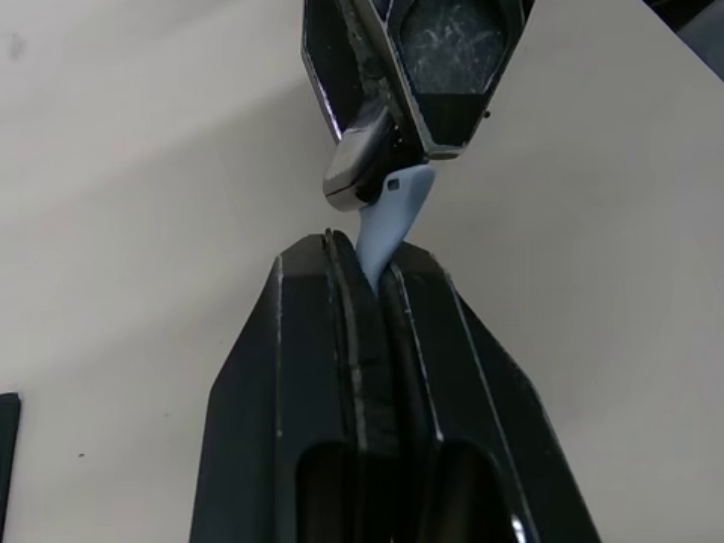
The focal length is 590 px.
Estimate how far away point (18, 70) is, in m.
0.234
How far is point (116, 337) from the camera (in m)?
0.163
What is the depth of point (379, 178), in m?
0.081
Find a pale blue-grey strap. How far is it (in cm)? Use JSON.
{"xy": [386, 220], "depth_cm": 7.9}
